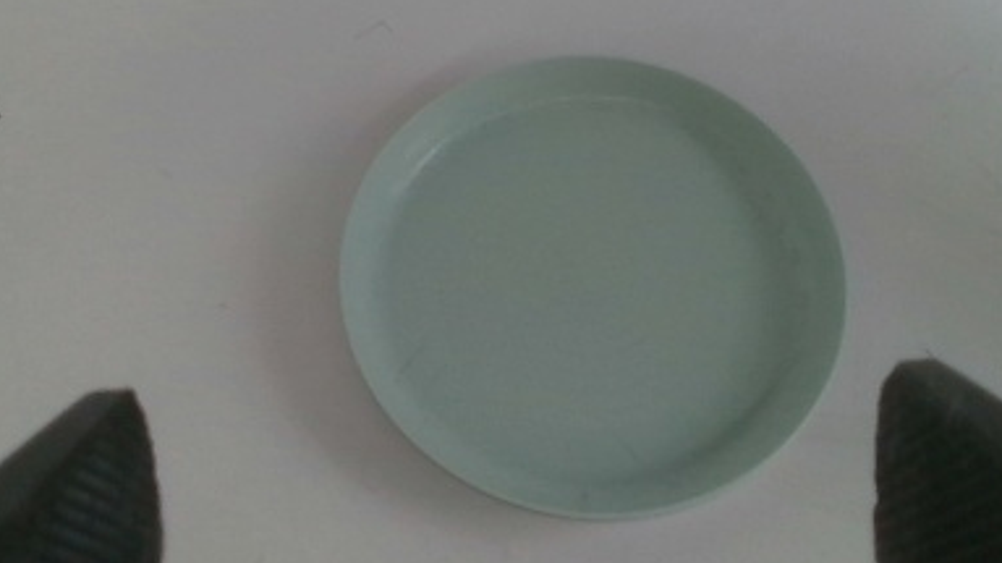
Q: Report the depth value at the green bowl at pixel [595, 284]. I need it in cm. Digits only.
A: 46.7
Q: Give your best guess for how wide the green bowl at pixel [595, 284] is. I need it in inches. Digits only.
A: 7.6
